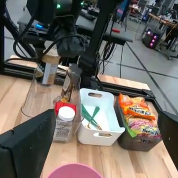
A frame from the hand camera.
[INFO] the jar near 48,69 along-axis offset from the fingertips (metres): 0.35
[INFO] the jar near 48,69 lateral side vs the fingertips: left
